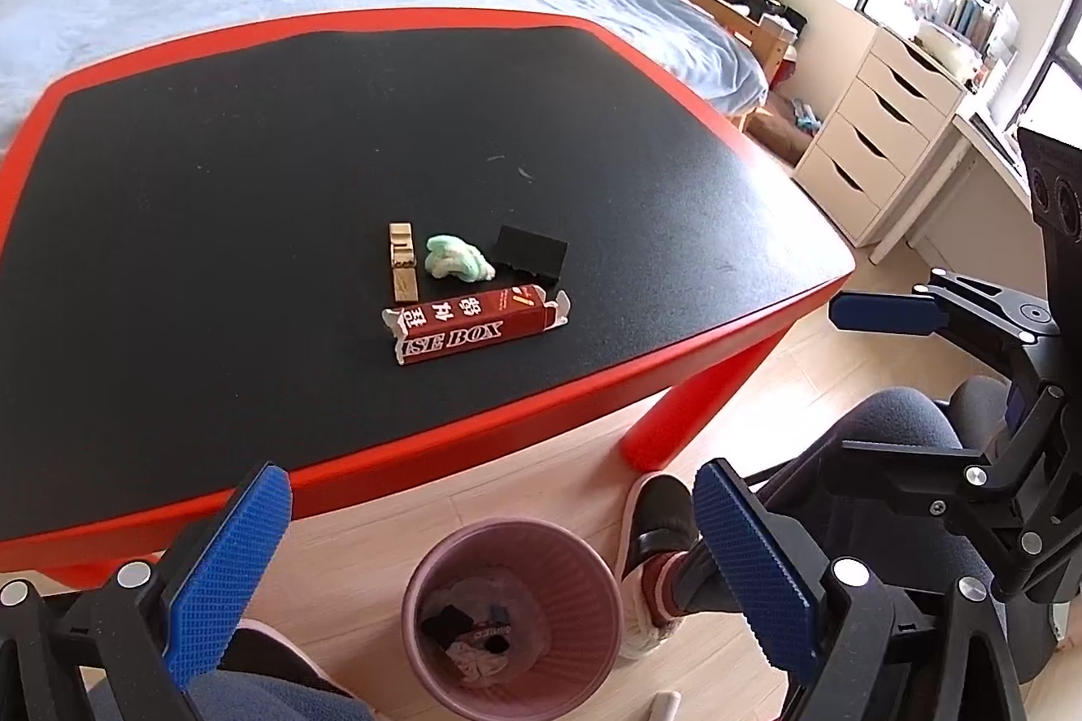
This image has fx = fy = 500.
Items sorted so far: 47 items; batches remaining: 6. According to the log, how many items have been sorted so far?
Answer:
47 items
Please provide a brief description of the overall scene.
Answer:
A black-topped table with a red border holds a few small items in an indoor room, and a pink bin stands on the light wooden floor in front of it. Black gripper fingers with blue pads are visible at the lower edge, and a bed and a white chest of drawers can be seen in the background.
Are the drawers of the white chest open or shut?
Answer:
The drawers of the white chest are shut.
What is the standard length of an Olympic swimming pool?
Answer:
50 metres
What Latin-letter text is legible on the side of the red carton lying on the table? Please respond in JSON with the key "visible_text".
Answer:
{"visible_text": "ISE BOX"}
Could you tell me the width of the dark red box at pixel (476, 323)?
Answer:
That'd be about 2.8 cm.
